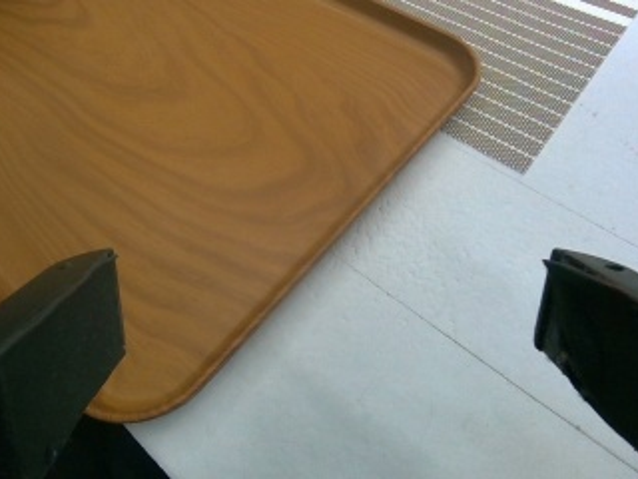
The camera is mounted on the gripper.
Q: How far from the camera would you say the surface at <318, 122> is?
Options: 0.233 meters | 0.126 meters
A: 0.233 meters
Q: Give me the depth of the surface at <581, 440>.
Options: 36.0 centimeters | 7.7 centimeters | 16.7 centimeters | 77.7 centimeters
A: 16.7 centimeters
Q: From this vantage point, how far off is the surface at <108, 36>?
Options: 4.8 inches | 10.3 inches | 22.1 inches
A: 10.3 inches
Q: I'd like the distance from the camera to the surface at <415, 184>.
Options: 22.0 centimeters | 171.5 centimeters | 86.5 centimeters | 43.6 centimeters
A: 22.0 centimeters
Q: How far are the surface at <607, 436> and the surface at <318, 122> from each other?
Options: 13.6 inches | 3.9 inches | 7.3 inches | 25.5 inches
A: 7.3 inches
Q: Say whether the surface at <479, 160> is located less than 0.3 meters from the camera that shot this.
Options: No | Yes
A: Yes
